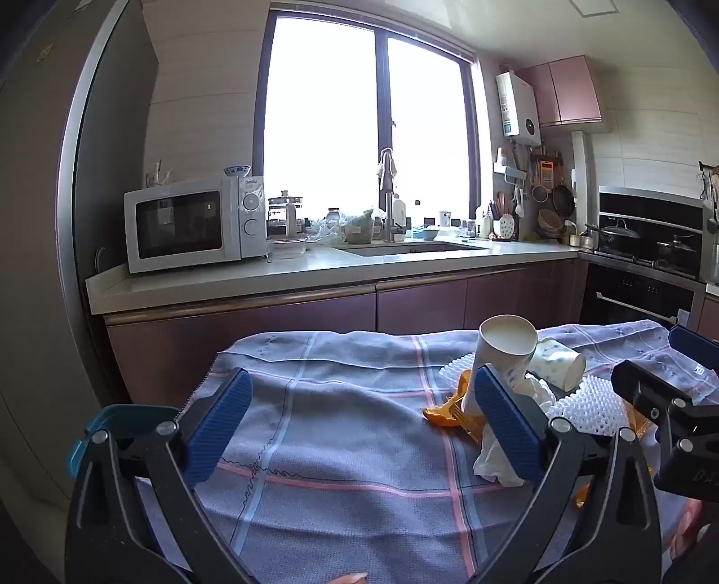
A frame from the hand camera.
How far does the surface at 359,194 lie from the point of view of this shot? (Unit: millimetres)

Close to 1402 mm.

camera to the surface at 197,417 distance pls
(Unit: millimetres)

Estimated at 69 mm.

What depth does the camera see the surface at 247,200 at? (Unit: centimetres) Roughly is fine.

74 cm.

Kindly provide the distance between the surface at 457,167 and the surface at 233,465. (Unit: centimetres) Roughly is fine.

Around 192 cm, point to point.

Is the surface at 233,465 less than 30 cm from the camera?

Yes

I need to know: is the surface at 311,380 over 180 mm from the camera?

Yes

